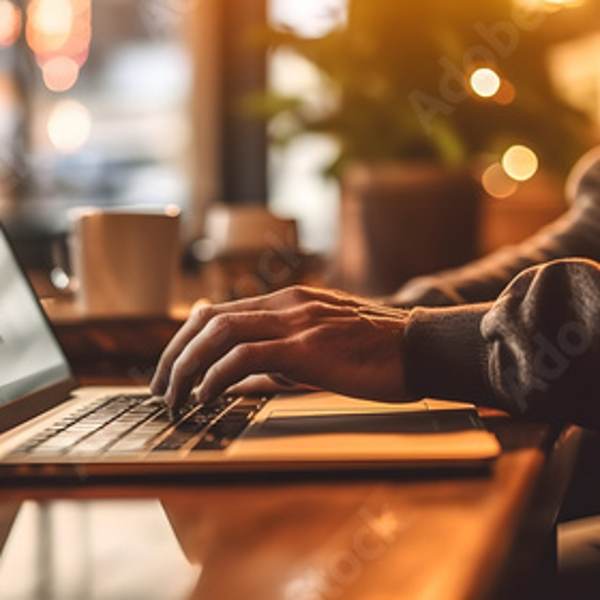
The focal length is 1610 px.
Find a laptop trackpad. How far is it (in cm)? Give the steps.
Pixel: (365, 423)
Edge pixels: (247, 433), (478, 421)
Apparent size = √((478 - 247)² + (433 - 421)²) = 231 px
True size ≈ 14.0 cm
Depth = focal length · true size / apparent size = 1610 · 14.0 / 231 = 97.6 cm
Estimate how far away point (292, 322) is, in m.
1.037
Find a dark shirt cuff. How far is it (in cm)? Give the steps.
Pixel: (448, 354)
Edge pixels: (433, 309), (463, 401)
Apparent size = √((463 - 433)² + (401 - 309)²) = 97 px
True size ≈ 6.3 cm
Depth = focal length · true size / apparent size = 1610 · 6.3 / 97 = 104.6 cm
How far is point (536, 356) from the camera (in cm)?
98.8
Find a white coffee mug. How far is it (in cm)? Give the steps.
Pixel: (125, 260)
Edge pixels: (116, 208), (133, 316)
Apparent size = √((133 - 116)² + (316 - 208)²) = 109 px
True size ≈ 10.0 cm
Depth = focal length · true size / apparent size = 1610 · 10.0 / 109 = 147.7 cm
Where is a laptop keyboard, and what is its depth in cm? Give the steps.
Pixel: (142, 427)
Edge pixels: (11, 453), (262, 406)
Apparent size = √((262 - 11)² + (453 - 406)²) = 255 px
True size ≈ 15.5 cm
Depth = focal length · true size / apparent size = 1610 · 15.5 / 255 = 97.9 cm
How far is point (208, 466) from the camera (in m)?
0.869
